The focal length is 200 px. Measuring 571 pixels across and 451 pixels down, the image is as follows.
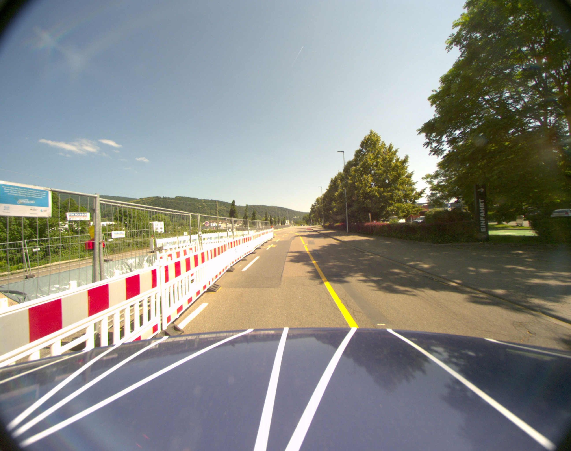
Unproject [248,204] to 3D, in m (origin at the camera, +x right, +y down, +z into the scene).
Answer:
(-7.91, -4.83, 41.14)

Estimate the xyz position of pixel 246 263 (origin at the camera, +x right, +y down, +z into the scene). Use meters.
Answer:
(-1.81, 1.62, 8.98)

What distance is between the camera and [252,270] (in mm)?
7656

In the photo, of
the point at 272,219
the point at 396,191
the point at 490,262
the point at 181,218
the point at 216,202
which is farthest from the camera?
the point at 272,219

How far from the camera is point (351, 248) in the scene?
43.0 ft

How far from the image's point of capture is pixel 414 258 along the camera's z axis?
8.41 m

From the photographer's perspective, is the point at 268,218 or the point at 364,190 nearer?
the point at 364,190

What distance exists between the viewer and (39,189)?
7168cm

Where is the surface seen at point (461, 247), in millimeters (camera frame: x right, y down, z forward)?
(8219, 927, 9444)

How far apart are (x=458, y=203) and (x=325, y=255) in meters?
23.5

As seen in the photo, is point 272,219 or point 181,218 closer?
point 181,218

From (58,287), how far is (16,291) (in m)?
1.28

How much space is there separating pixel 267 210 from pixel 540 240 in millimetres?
56515

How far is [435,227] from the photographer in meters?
10.2

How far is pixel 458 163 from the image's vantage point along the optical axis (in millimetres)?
9015

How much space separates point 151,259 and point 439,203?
33.3 m

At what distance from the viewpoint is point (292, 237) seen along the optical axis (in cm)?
2336

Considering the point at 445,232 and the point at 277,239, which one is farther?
the point at 277,239

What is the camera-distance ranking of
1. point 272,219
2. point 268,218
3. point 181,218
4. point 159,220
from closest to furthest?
point 159,220 < point 181,218 < point 268,218 < point 272,219

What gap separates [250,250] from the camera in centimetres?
1099

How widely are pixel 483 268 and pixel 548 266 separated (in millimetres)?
1621

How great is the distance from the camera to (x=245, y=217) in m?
40.6

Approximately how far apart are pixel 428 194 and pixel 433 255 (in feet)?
74.1
